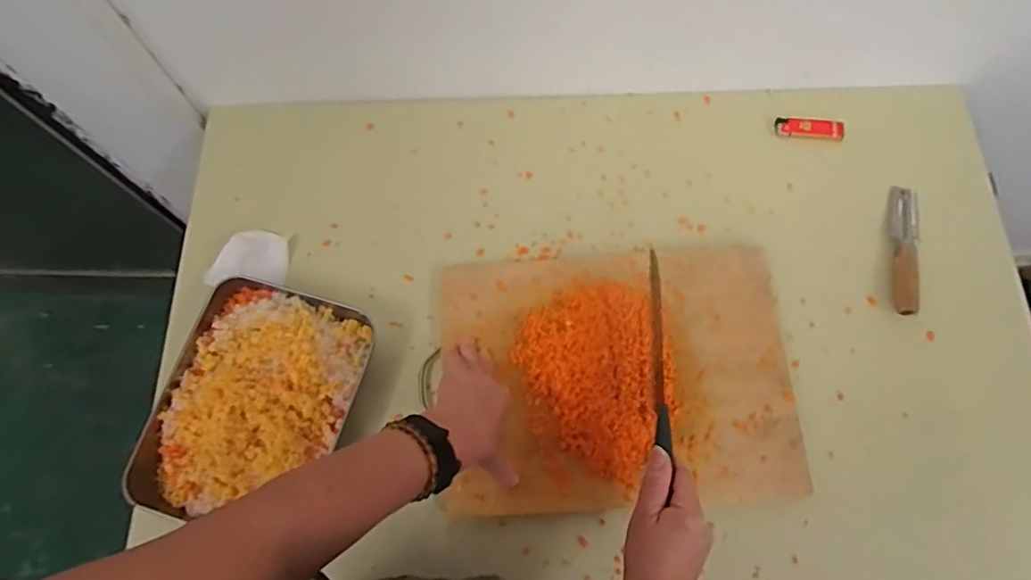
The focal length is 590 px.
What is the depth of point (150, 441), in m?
0.607
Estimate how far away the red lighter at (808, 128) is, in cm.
74.6
